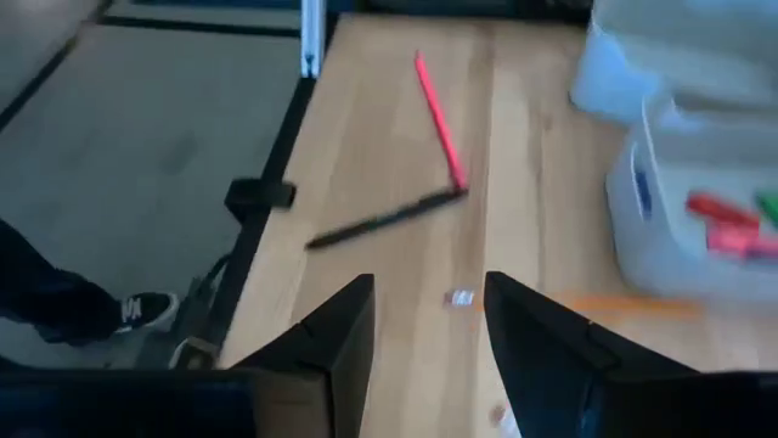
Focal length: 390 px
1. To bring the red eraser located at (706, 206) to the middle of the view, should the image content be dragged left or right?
left
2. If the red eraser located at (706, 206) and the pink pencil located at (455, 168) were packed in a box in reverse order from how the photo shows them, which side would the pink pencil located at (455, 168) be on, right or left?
right
